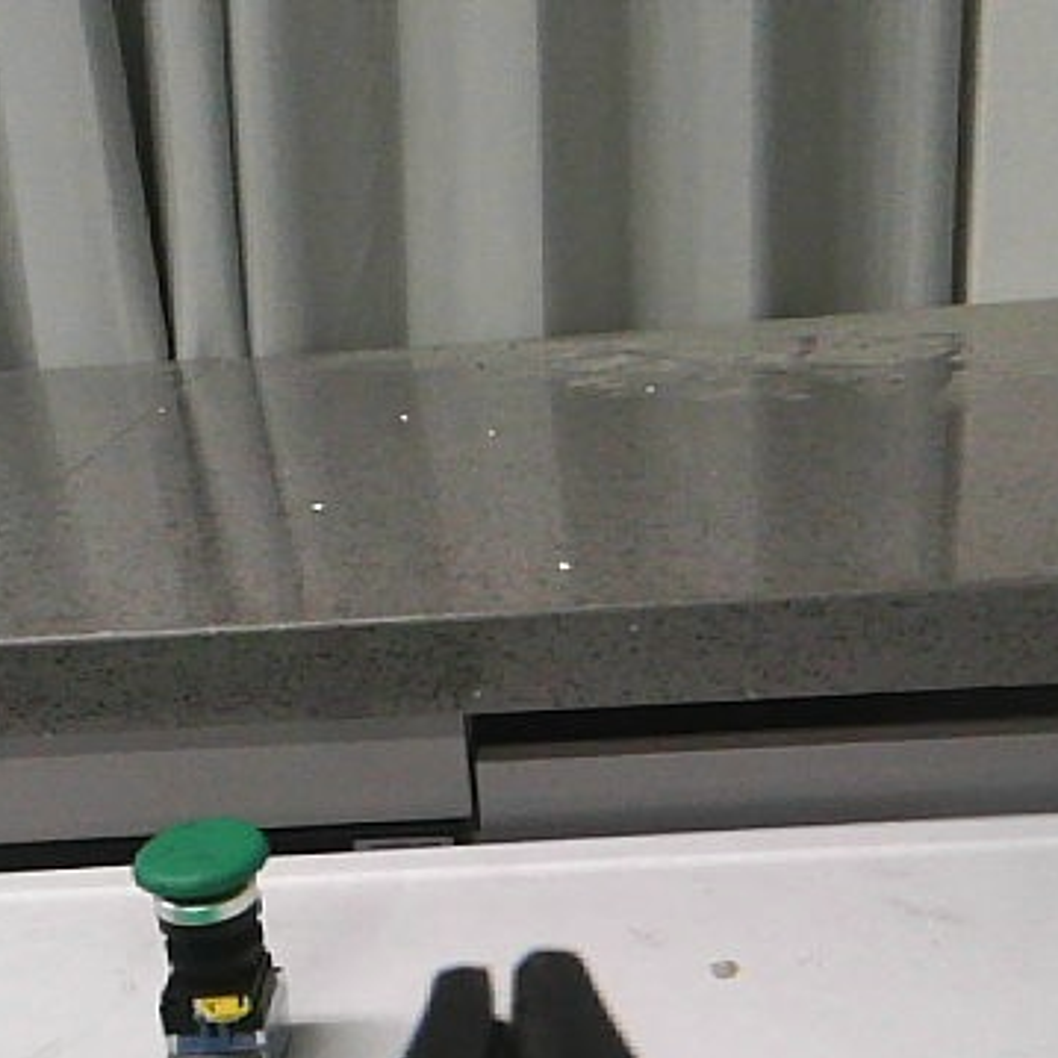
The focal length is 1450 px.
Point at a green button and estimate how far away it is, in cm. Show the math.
Position in the image: (198, 862)
Opposite edges: (134, 870), (265, 852)
Size in pixels = √((265 − 134)² + (870 − 852)²) = 132 px
Real size ≈ 3.7 cm
Distance from the camera = focal length × real size / size in pixels = 1450 × 3.7 / 132 = 40.6 cm
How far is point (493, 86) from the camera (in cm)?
105.7
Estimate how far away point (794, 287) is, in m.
1.103
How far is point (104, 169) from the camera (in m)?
1.059
